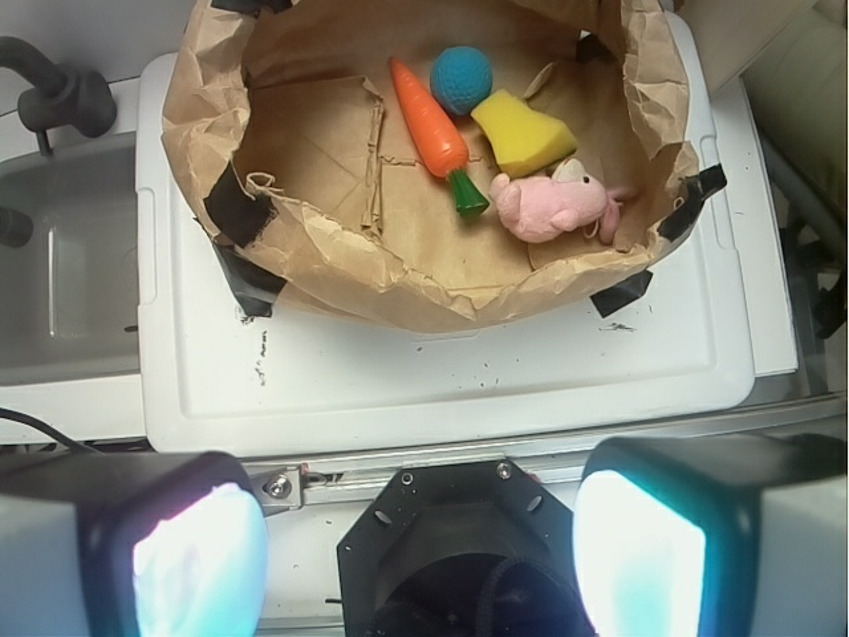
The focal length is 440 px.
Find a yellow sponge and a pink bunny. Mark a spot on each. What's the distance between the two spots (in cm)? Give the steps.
Yellow sponge: at (525, 133), depth ≈ 25.5 cm
Pink bunny: at (551, 209), depth ≈ 24.9 cm
Difference in the image plane ≈ 4.9 cm
Depth difference = 25.5 - 24.9 = 0.6 cm
Total distance = √(difference in the image plane² + depth difference²) = √(4.9² + 0.6²) = 4.9 cm
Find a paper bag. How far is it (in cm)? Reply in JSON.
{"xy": [332, 259], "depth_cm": 16.8}
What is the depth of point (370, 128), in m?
0.288
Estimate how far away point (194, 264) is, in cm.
28.0
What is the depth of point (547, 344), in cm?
27.3
